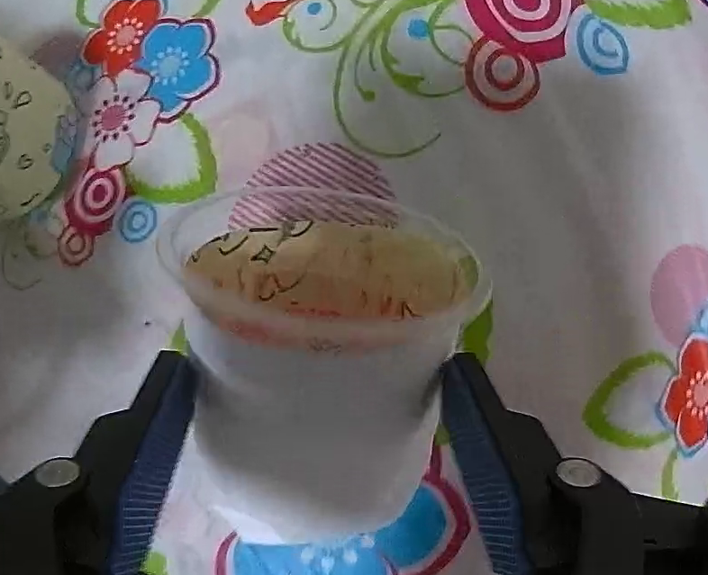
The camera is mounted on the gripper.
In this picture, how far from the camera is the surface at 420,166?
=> Approx. 18.9 cm
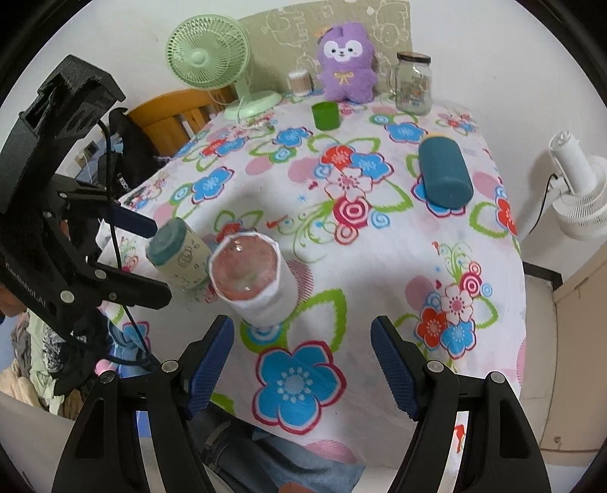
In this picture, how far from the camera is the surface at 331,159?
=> Approx. 34.8 cm
